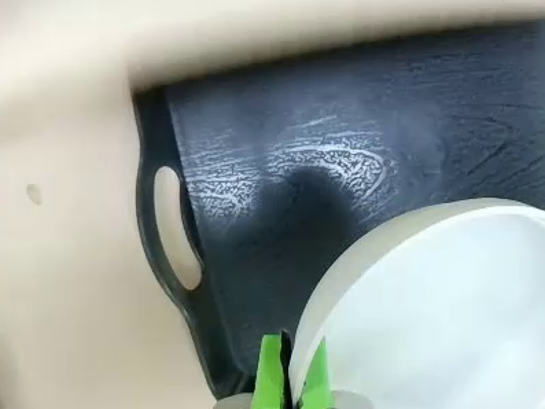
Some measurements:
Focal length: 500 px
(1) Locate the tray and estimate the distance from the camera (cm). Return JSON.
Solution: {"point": [353, 162], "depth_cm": 35}
